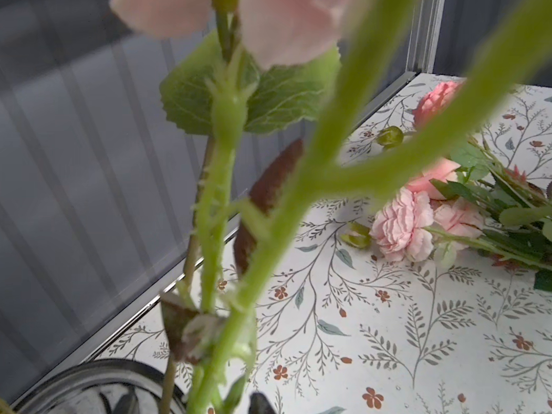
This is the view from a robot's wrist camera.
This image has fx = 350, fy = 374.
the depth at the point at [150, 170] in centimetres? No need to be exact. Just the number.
40
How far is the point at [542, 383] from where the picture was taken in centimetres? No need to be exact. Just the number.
35
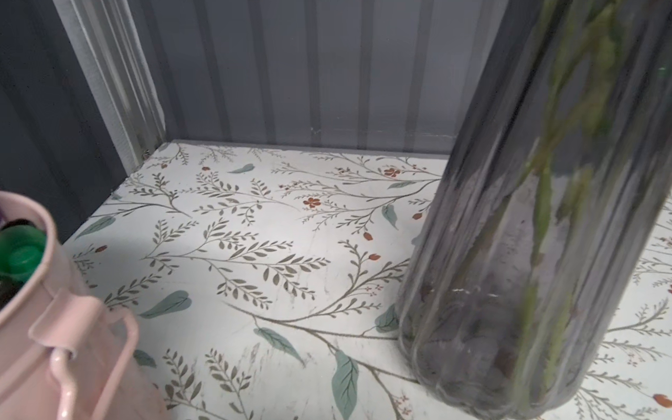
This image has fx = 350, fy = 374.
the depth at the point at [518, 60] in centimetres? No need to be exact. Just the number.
11
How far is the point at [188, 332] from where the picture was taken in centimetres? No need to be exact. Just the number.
22
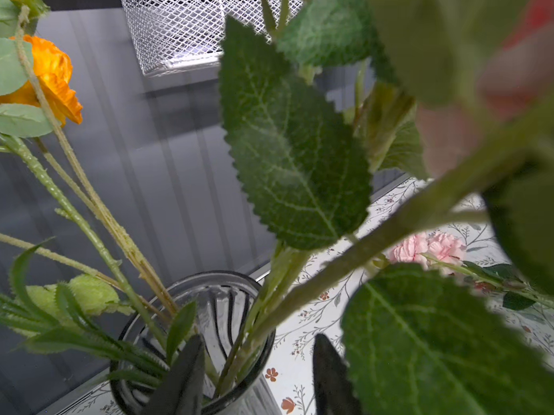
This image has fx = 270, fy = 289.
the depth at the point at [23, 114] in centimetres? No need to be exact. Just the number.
15
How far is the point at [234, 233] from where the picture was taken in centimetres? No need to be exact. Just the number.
50
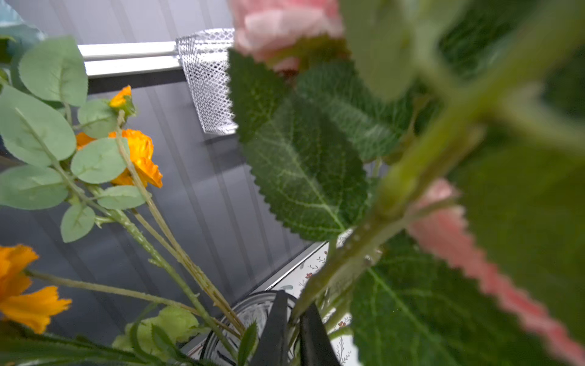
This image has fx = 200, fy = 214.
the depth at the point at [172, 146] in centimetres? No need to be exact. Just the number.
33
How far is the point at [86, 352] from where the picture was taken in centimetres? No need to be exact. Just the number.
11
